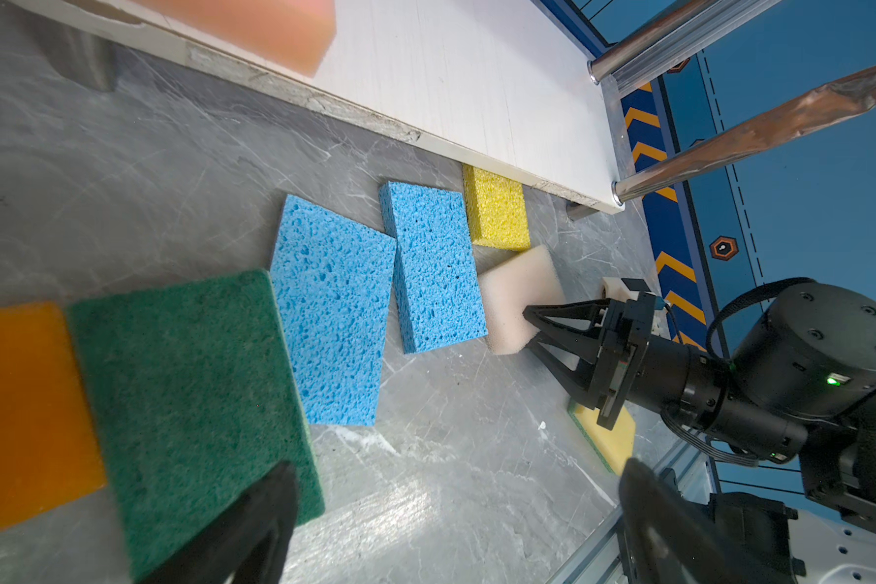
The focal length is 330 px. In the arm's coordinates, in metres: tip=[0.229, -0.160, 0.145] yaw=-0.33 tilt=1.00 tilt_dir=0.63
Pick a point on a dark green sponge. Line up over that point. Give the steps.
Dark green sponge: at (192, 392)
Where the gripper would land: (319, 445)
Offset right in the image ≈ -0.056 m
Offset up in the image ≈ 0.023 m
Image right, in the arm's axes = (cos(yaw), sin(yaw)) = (cos(-0.33), sin(-0.33)) = (0.946, -0.324)
Image up, in the arm's axes = (-sin(yaw), cos(yaw)) = (0.324, 0.946)
Move = offset right * image right + offset up * image up = -0.056 * (0.946, -0.324) + 0.023 * (0.324, 0.946) = (-0.046, 0.040) m
New position = tip + move = (0.229, -0.160) + (-0.046, 0.040) = (0.183, -0.120) m
Length of the move = sqrt((-0.046)^2 + 0.040^2) = 0.061 m
Already lined up (within 0.02 m)? 0.061 >= 0.02, so no
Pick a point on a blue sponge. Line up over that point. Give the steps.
Blue sponge: at (424, 214)
Where the gripper would land: (319, 445)
Offset right in the image ≈ 0.068 m
Offset up in the image ≈ 0.151 m
Image right, in the arm's axes = (cos(yaw), sin(yaw)) = (cos(-0.33), sin(-0.33)) = (0.946, -0.324)
Image up, in the arm's axes = (-sin(yaw), cos(yaw)) = (0.324, 0.946)
Move = offset right * image right + offset up * image up = 0.068 * (0.946, -0.324) + 0.151 * (0.324, 0.946) = (0.113, 0.121) m
New position = tip + move = (0.229, -0.160) + (0.113, 0.121) = (0.342, -0.039) m
Length of the move = sqrt(0.113^2 + 0.121^2) = 0.166 m
Already lined up (within 0.02 m)? 0.166 >= 0.02, so no
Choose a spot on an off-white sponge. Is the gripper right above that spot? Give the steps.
Off-white sponge: at (519, 284)
Where the gripper would land: (319, 445)
Offset right in the image ≈ 0.172 m
Offset up in the image ≈ 0.117 m
Image right, in the arm's axes = (cos(yaw), sin(yaw)) = (cos(-0.33), sin(-0.33)) = (0.946, -0.324)
Image up, in the arm's axes = (-sin(yaw), cos(yaw)) = (0.324, 0.946)
Move = offset right * image right + offset up * image up = 0.172 * (0.946, -0.324) + 0.117 * (0.324, 0.946) = (0.201, 0.055) m
New position = tip + move = (0.229, -0.160) + (0.201, 0.055) = (0.430, -0.105) m
Length of the move = sqrt(0.201^2 + 0.055^2) = 0.208 m
Lined up (within 0.02 m)? 0.208 >= 0.02, so no
